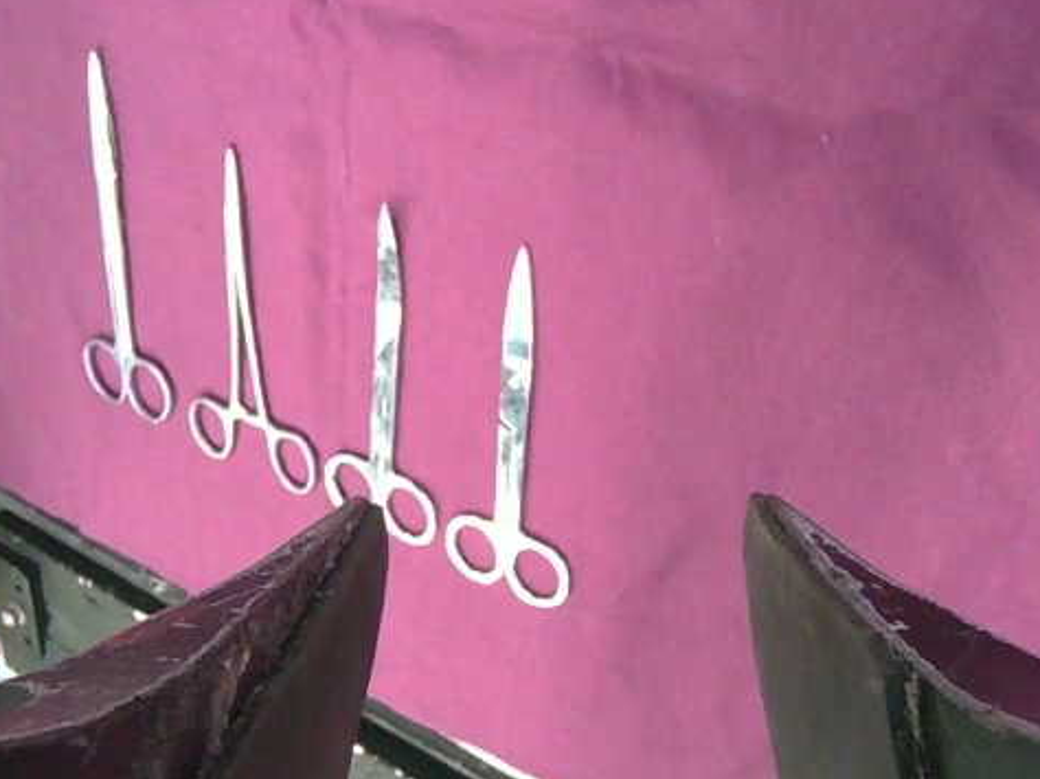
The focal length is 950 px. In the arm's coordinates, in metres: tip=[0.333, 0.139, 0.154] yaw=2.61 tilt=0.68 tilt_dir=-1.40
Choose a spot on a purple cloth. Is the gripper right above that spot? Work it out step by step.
Purple cloth: pixel (992, 148)
Going straight down, the gripper lands at: (799, 302)
Offset right in the picture ≈ 0.043 m
Offset up in the picture ≈ 0.045 m
Picture right, in the arm's axes = (cos(yaw), sin(yaw)) = (cos(2.61), sin(2.61)) = (-0.862, 0.507)
Picture up, in the arm's axes = (-sin(yaw), cos(yaw)) = (-0.507, -0.862)
Move = offset right × picture right + offset up × picture up = 0.043 × (-0.862, 0.507) + 0.045 × (-0.507, -0.862) = (-0.060, -0.017) m
Goal = tip + move = (0.333, 0.139) + (-0.060, -0.017) = (0.273, 0.122) m
Distance to move = √((-0.060)² + (-0.017)²) = 0.062 m
Lined up (within 0.02 m)? 0.062 ≥ 0.02, so no
